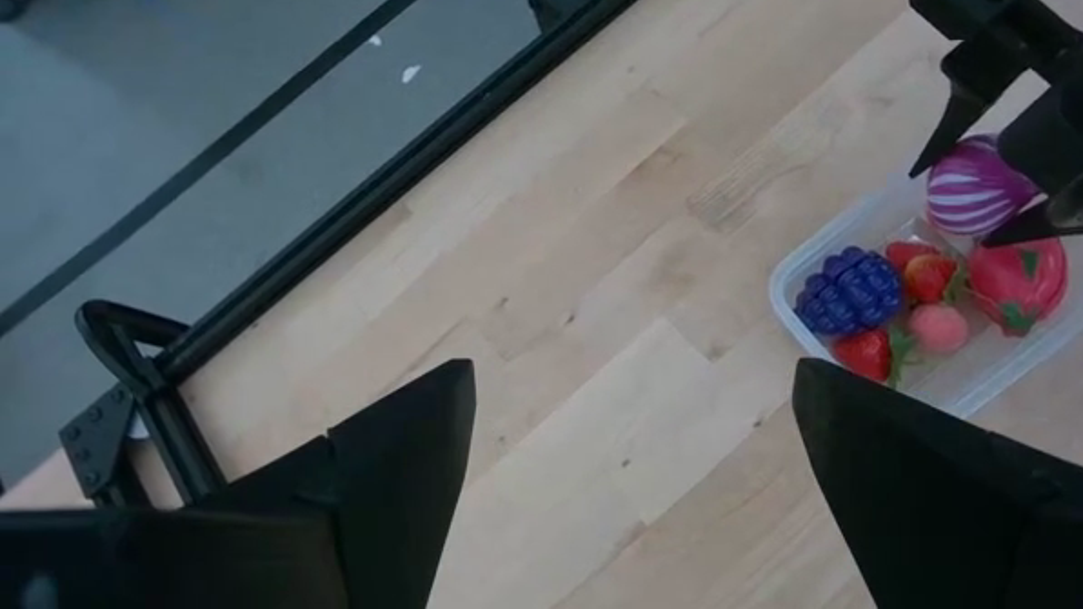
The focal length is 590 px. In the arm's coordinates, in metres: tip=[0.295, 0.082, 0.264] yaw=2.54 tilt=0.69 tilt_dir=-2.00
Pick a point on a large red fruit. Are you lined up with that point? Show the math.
Large red fruit: at (1020, 273)
Going straight down, the gripper lands at: (665, 457)
Gap right in the image ≈ 0.197 m
Gap up in the image ≈ 0.093 m
Image right, in the arm's axes = (cos(yaw), sin(yaw)) = (cos(2.54), sin(2.54)) = (-0.824, 0.566)
Image up, in the arm's axes = (-sin(yaw), cos(yaw)) = (-0.566, -0.824)
Move = gap right · image right + gap up · image up = 0.197 · (-0.824, 0.566) + 0.093 · (-0.566, -0.824) = (-0.215, 0.035) m
Goal = tip + move = (0.295, 0.082) + (-0.215, 0.035) = (0.080, 0.117) m
Length of the move = √((-0.215)² + 0.035²) = 0.218 m
Lined up (within 0.02 m)? 0.218 ≥ 0.02, so no
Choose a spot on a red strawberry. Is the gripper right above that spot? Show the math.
Red strawberry: at (874, 351)
Going straight down, the gripper lands at: (665, 457)
Gap right in the image ≈ 0.122 m
Gap up in the image ≈ 0.056 m
Image right, in the arm's axes = (cos(yaw), sin(yaw)) = (cos(2.54), sin(2.54)) = (-0.824, 0.566)
Image up, in the arm's axes = (-sin(yaw), cos(yaw)) = (-0.566, -0.824)
Move = gap right · image right + gap up · image up = 0.122 · (-0.824, 0.566) + 0.056 · (-0.566, -0.824) = (-0.132, 0.023) m
Goal = tip + move = (0.295, 0.082) + (-0.132, 0.023) = (0.163, 0.105) m
Length of the move = √((-0.132)² + 0.023²) = 0.134 m
Lined up (within 0.02 m)? 0.134 ≥ 0.02, so no
